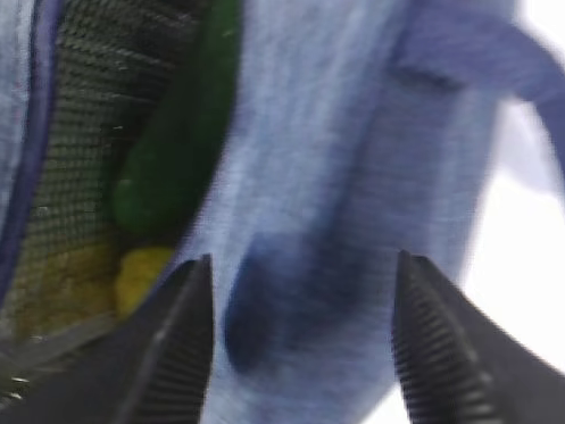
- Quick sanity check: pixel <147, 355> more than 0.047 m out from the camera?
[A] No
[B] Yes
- B
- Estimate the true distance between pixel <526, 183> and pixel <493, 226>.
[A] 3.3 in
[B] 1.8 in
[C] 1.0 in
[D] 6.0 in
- C
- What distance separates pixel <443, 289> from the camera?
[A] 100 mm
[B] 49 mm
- A
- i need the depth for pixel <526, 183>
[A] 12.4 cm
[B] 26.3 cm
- B
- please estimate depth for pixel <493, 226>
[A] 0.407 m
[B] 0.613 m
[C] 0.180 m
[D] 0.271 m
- D
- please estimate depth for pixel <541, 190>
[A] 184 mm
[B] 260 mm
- B
